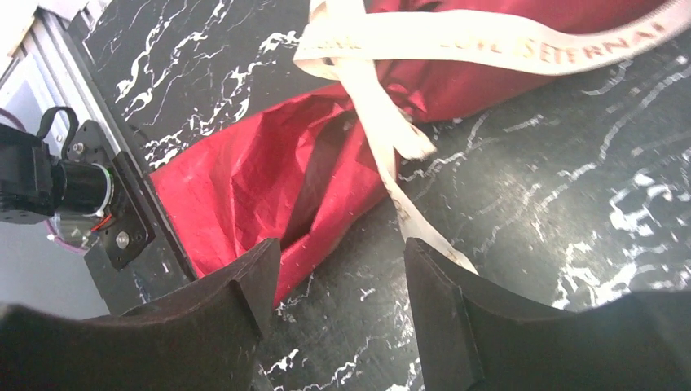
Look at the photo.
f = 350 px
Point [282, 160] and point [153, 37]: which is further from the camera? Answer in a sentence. Point [153, 37] is deeper.
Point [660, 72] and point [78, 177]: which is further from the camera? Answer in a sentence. Point [78, 177] is deeper.
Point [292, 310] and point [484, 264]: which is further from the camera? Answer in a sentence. Point [292, 310] is deeper.
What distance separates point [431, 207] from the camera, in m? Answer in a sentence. I'd say 0.29 meters.
